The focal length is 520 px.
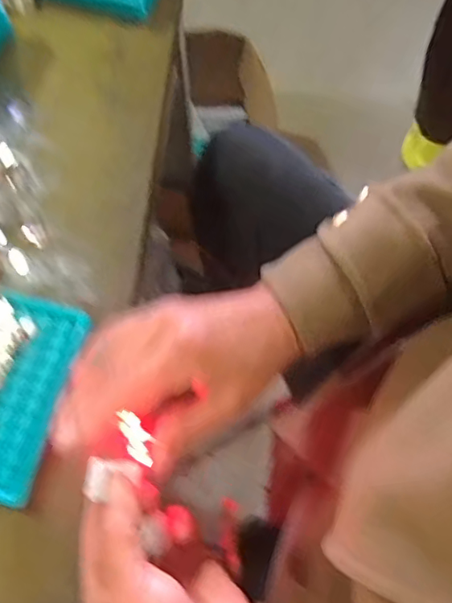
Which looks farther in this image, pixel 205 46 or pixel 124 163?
pixel 205 46

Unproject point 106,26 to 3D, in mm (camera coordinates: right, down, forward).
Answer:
(-109, -251, 462)

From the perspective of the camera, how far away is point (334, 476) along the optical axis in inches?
14.44

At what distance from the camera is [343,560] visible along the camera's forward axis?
0.804 ft

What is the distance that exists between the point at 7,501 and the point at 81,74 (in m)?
0.35

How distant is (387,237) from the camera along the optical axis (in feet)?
1.05

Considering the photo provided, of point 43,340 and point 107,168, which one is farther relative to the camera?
point 107,168

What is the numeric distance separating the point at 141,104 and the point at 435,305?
0.940 feet

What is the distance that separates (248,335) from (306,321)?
42 millimetres

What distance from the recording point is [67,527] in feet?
1.15

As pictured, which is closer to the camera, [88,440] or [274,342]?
[88,440]

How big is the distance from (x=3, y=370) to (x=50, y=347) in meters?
0.03

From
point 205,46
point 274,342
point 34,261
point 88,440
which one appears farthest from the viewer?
point 205,46

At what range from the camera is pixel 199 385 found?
29.4cm

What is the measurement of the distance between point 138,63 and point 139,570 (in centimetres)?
38.9

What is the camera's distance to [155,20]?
1.508 ft

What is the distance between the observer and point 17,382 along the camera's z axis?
0.36 metres

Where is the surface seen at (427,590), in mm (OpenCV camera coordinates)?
(80, 115, 219)

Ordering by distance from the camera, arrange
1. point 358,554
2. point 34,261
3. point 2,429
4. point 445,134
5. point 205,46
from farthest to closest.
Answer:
point 445,134, point 205,46, point 34,261, point 2,429, point 358,554

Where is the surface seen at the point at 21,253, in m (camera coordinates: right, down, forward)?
(-0.156, -0.037, 0.393)

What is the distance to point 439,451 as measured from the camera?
0.761 ft

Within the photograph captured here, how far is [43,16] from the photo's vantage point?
0.47 metres

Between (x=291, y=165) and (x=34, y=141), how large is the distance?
23.5cm
